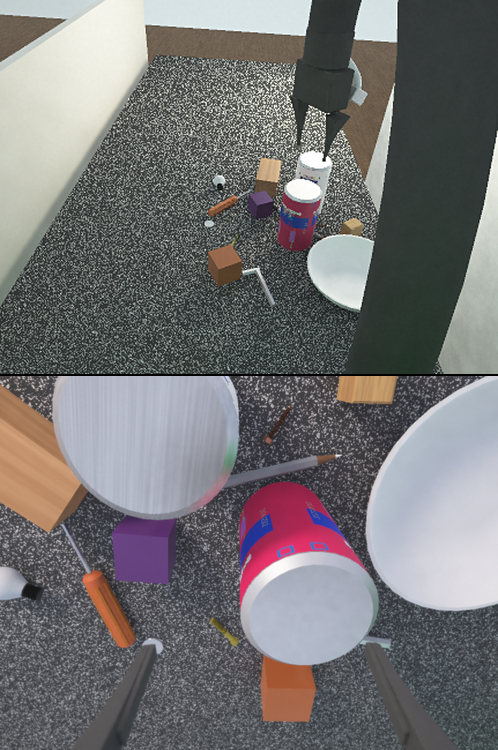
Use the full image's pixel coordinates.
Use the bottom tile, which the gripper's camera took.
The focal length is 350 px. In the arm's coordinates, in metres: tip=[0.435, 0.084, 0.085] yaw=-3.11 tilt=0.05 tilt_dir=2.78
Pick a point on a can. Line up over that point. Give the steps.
Can: at (300, 579)
Going straight down, the gripper lands at: (246, 487)
Error right in the picture ≈ 0.021 m
Error up in the picture ≈ -0.007 m
Picture right, in the arm's axes = (cos(yaw), sin(yaw)) = (cos(-3.11), sin(-3.11)) = (-1.000, -0.032)
Picture up, in the arm's axes = (-sin(yaw), cos(yaw)) = (0.032, -1.000)
Move = error right · picture right + error up · picture up = 0.021 · (-1.000, -0.032) + (-0.007) · (0.032, -1.000) = (-0.021, 0.006) m
Goal = tip + move = (0.435, 0.084) + (-0.021, 0.006) = (0.414, 0.090) m
Distance to move = √((-0.021)² + 0.006²) = 0.022 m
Already lined up (within 0.02 m)? 0.022 ≥ 0.02, so no
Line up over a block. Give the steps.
Block: at (34, 466)
Going straight down, the gripper lands at: (246, 487)
Error right in the picture ≈ -0.126 m
Error up in the picture ≈ 0.029 m
Picture right, in the arm's axes = (cos(yaw), sin(yaw)) = (cos(-3.11), sin(-3.11)) = (-1.000, -0.032)
Picture up, in the arm's axes = (-sin(yaw), cos(yaw)) = (0.032, -1.000)
Move = error right · picture right + error up · picture up = -0.126 · (-1.000, -0.032) + 0.029 · (0.032, -1.000) = (0.127, -0.025) m
Goal = tip + move = (0.435, 0.084) + (0.127, -0.025) = (0.562, 0.059) m
Distance to move = √(0.127² + (-0.025)²) = 0.129 m
Already lined up (within 0.02 m)? 0.129 ≥ 0.02, so no
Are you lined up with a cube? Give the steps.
Cube: at (145, 550)
Going straight down, the gripper lands at: (246, 487)
Error right in the picture ≈ -0.072 m
Error up in the picture ≈ -0.030 m
Picture right, in the arm's axes = (cos(yaw), sin(yaw)) = (cos(-3.11), sin(-3.11)) = (-1.000, -0.032)
Picture up, in the arm's axes = (-sin(yaw), cos(yaw)) = (0.032, -1.000)
Move = error right · picture right + error up · picture up = -0.072 · (-1.000, -0.032) + (-0.030) · (0.032, -1.000) = (0.071, 0.032) m
Goal = tip + move = (0.435, 0.084) + (0.071, 0.032) = (0.506, 0.116) m
Distance to move = √(0.071² + 0.032²) = 0.078 m
Lined up (within 0.02 m)? 0.078 ≥ 0.02, so no
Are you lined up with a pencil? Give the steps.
Pencil: at (278, 469)
Going straight down, the gripper lands at: (246, 487)
Error right in the picture ≈ 0.022 m
Error up in the picture ≈ 0.014 m
Picture right, in the arm's axes = (cos(yaw), sin(yaw)) = (cos(-3.11), sin(-3.11)) = (-1.000, -0.032)
Picture up, in the arm's axes = (-sin(yaw), cos(yaw)) = (0.032, -1.000)
Move = error right · picture right + error up · picture up = 0.022 · (-1.000, -0.032) + 0.014 · (0.032, -1.000) = (-0.022, -0.015) m
Goal = tip + move = (0.435, 0.084) + (-0.022, -0.015) = (0.413, 0.069) m
Distance to move = √((-0.022)² + (-0.015)²) = 0.027 m
Lined up (within 0.02 m)? 0.027 ≥ 0.02, so no
